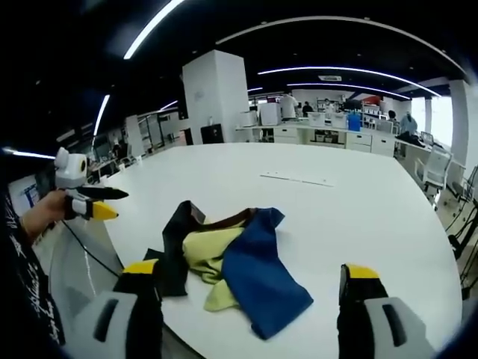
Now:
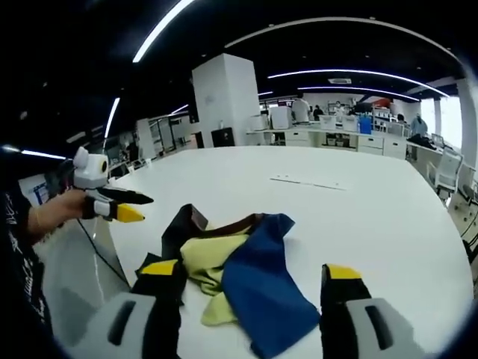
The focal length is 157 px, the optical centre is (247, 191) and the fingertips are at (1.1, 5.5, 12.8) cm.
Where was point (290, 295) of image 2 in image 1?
[283, 281]
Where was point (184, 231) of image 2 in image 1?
[183, 226]
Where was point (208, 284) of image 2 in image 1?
[208, 273]
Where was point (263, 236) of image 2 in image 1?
[257, 229]
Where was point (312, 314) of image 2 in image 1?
[304, 297]
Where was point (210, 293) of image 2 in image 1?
[211, 282]
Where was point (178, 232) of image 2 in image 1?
[178, 227]
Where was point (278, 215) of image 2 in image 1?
[270, 210]
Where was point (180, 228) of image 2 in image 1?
[180, 223]
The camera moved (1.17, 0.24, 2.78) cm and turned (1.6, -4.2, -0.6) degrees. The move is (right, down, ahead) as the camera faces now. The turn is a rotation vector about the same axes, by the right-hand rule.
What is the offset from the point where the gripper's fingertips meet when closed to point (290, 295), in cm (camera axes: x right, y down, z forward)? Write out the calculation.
In image 1: (283, 281)
Lens distortion: too large to triangulate
Depth ≈ 18.7 cm
Right of the camera ≈ 6.2 cm
Down from the camera ≈ 15.2 cm
From the fingertips = (right, down, depth) - fingertips = (6.2, 15.2, 18.7) - (1.1, 5.5, 12.8) = (5.1, 9.7, 5.9) cm
Between the fingers? no
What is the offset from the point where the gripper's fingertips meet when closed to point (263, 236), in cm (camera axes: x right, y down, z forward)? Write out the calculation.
In image 1: (257, 229)
Lens distortion: small
Corrected for the turn = (257, 229) rotated by (-1.6, 4.2, 0.6) degrees = (268, 234)
Shift in x = 268 - 263 = 5 px, too small to triangulate
Depth ≈ 25.1 cm
Right of the camera ≈ 2.6 cm
Down from the camera ≈ 7.4 cm
From the fingertips = (right, down, depth) - fingertips = (2.6, 7.4, 25.1) - (1.1, 5.5, 12.8) = (1.5, 1.9, 12.3) cm
Between the fingers? no
